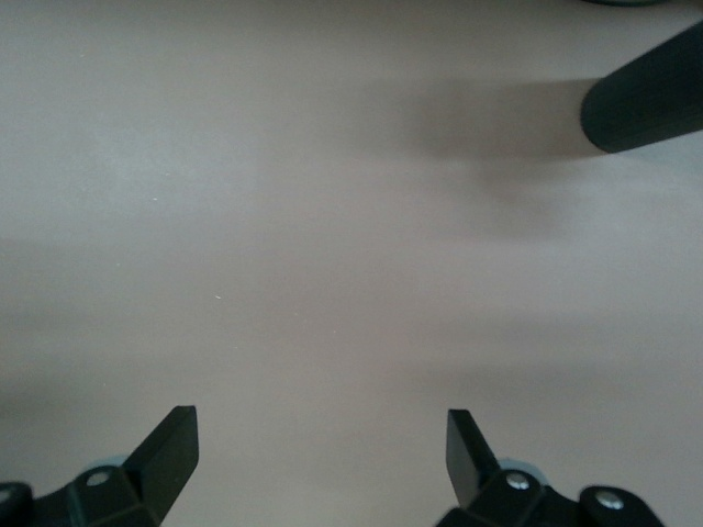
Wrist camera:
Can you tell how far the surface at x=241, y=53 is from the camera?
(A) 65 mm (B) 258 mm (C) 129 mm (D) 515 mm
(D) 515 mm
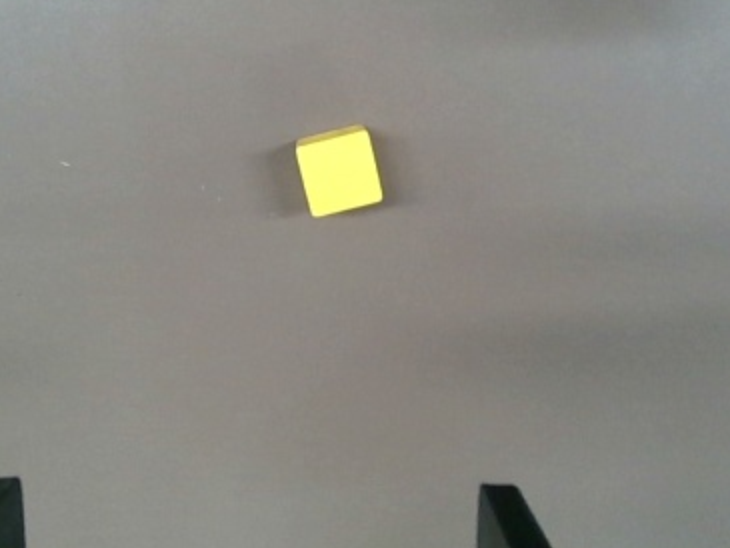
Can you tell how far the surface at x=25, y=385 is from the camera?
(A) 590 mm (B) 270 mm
(A) 590 mm
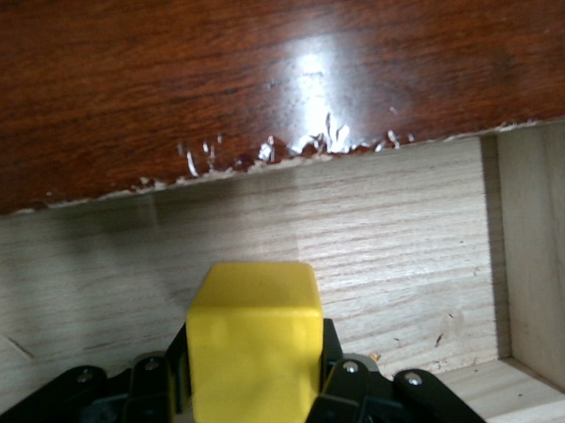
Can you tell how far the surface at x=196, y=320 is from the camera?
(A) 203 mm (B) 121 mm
(B) 121 mm
